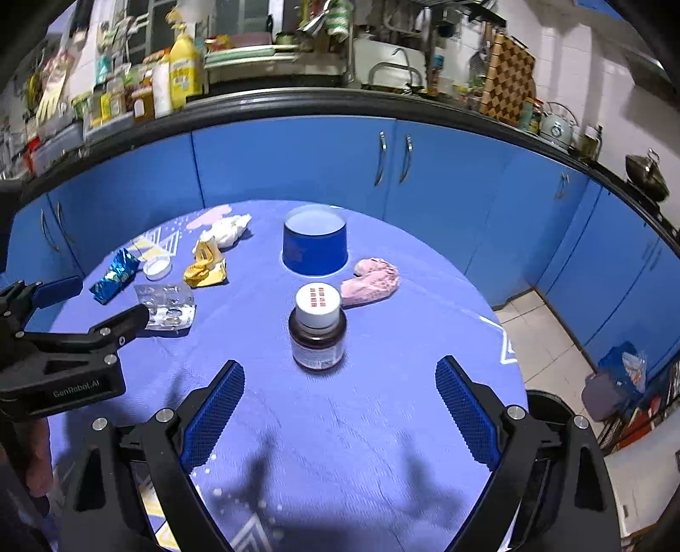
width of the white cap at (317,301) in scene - 2.9 centimetres.
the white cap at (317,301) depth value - 17.2 centimetres.
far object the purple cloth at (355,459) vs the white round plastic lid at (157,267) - The white round plastic lid.
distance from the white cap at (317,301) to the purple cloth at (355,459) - 11.7 centimetres.
